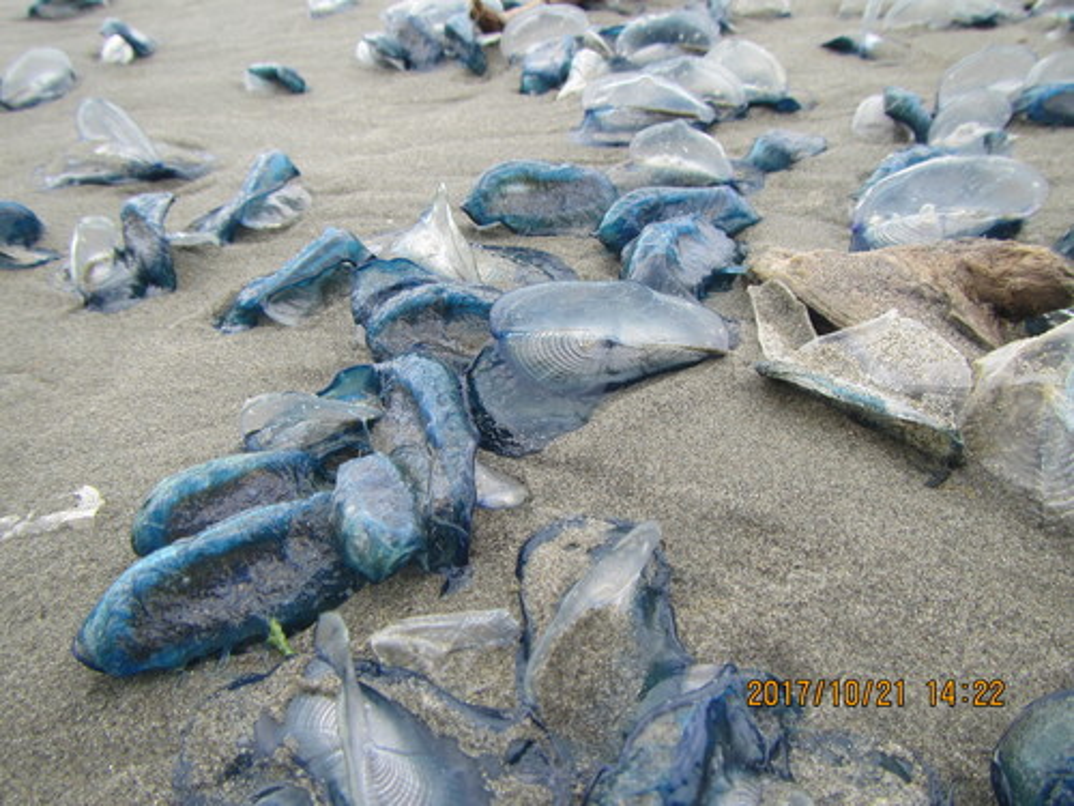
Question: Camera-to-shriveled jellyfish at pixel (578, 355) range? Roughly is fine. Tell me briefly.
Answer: The depth is 275mm.

